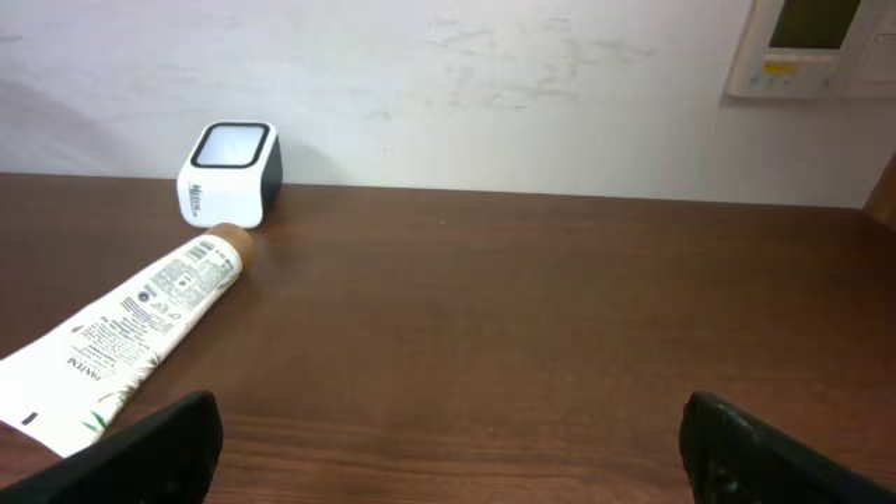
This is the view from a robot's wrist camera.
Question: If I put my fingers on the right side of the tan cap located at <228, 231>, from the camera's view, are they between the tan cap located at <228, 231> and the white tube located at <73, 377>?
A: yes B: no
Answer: B

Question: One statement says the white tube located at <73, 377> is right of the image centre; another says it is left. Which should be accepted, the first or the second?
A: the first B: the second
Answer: B

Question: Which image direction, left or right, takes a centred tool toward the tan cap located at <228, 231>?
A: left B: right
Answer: A

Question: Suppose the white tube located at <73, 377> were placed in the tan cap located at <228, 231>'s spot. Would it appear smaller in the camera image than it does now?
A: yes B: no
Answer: A

